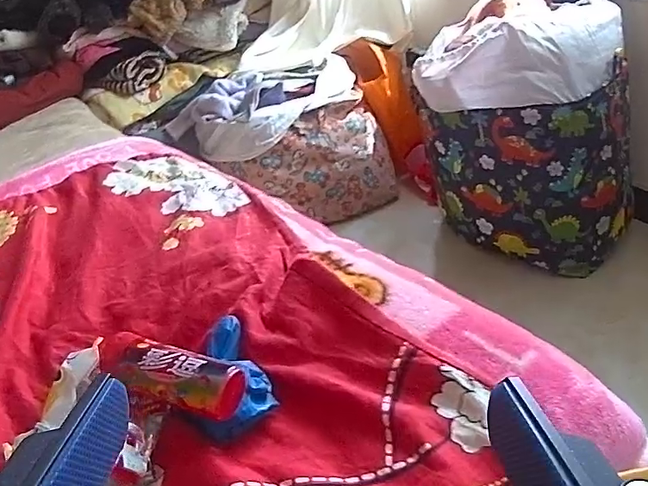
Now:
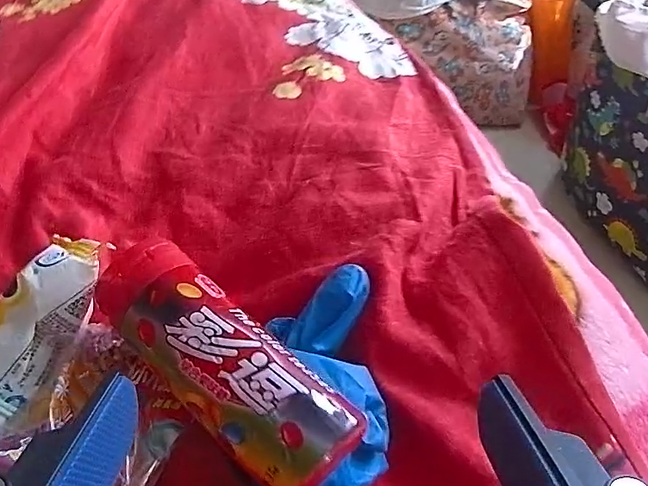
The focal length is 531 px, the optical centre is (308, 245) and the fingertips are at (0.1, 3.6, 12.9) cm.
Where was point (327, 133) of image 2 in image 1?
[198, 259]
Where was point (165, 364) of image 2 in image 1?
[142, 378]
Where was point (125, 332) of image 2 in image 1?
[120, 376]
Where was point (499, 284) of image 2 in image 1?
[310, 295]
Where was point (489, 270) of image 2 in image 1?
[302, 290]
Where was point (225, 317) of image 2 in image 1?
[163, 349]
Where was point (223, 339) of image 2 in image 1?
[164, 356]
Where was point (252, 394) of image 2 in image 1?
[183, 371]
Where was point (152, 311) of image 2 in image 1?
[129, 360]
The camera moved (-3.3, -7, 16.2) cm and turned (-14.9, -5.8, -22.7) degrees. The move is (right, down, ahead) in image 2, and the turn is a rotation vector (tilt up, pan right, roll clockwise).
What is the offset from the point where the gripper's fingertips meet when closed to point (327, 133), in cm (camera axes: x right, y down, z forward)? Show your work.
Match in image 1: (198, 259)
Lens distortion: small
Corrected for the turn = (198, 259) rotated by (14.9, 5.8, 22.7) degrees = (280, 88)
Shift in x = 280 − 327 = -47 px
Pixels from centre = 280 − 308 = -28 px
Depth = (focal length × move right − pixels from centre × move ahead) ÷ shift = (531 × (-3.3) − (-28) × 16.2) ÷ (-47) = (-1752.3 − (-453.6)) ÷ (-47) = -1298.7 ÷ (-47) = 27.6 cm
Right of the camera ≈ 1.0 cm
Down from the camera ≈ -6.0 cm
Offset = (right, down, depth) − fingertips = (1.0, -6.0, 27.6) − (0.1, 3.6, 12.9) = (0.9, -9.6, 14.7) cm
Between the fingers? no
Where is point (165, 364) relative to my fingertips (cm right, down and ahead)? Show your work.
Match in image 1: (142, 378)
Lens distortion: small
Corrected for the turn = (142, 378) rotated by (14.9, 5.8, 22.7) degrees = (190, 179)
Shift in y = 179 − 364 = -185 px
Pixels from centre = 179 − 245 = -66 px
Depth = (focal length × move down − pixels from centre × move ahead) ÷ shift = (531 × (-7) − (-66) × 16.2) ÷ (-185) = (-3717 − (-1069.2)) ÷ (-185) = -2647.8 ÷ (-185) = 14.3 cm
Right of the camera ≈ -4.0 cm
Down from the camera ≈ 3.4 cm
Offset = (right, down, depth) − fingertips = (-4.0, 3.4, 14.3) − (0.1, 3.6, 12.9) = (-4.1, -0.2, 1.4) cm
Between the fingers? maybe
